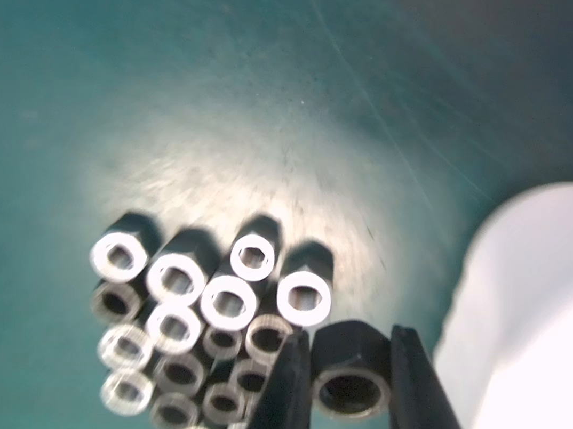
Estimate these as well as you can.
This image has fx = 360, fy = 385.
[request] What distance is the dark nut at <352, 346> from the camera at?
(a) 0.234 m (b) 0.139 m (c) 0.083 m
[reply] (c) 0.083 m
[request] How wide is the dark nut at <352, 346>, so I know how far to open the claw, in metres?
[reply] 0.018 m
